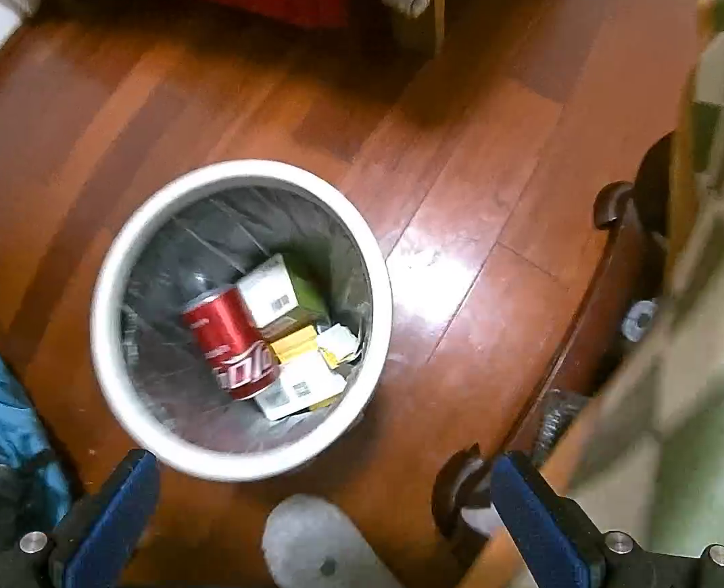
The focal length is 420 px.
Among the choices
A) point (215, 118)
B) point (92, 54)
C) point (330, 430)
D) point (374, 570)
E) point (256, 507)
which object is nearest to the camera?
point (330, 430)

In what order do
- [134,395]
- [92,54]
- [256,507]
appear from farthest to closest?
[92,54]
[256,507]
[134,395]

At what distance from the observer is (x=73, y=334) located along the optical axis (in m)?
0.610

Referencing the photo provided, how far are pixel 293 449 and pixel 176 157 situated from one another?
1.968 feet

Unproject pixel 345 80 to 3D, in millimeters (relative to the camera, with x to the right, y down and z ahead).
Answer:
(-21, -373, 657)

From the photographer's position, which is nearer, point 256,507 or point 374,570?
point 374,570

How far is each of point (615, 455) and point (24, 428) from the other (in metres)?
0.733

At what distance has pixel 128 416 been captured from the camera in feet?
0.930

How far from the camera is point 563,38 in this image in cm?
64.3

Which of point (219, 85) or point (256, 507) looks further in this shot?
point (219, 85)

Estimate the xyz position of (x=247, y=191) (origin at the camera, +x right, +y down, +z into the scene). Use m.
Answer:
(-0.096, -0.089, 0.341)

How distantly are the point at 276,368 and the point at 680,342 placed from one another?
1.174 ft

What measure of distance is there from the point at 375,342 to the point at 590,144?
1.836ft

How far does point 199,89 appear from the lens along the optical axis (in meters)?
0.699

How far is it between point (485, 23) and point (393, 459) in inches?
30.92

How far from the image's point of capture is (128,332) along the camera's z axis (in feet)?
1.067

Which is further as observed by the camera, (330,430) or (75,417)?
(75,417)

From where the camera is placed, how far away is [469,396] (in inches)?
20.55

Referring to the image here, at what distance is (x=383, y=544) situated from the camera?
485 millimetres

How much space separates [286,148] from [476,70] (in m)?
0.359

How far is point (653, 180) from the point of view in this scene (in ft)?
1.394

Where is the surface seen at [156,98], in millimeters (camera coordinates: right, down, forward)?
(-405, -412, 711)

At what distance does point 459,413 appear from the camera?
0.518m
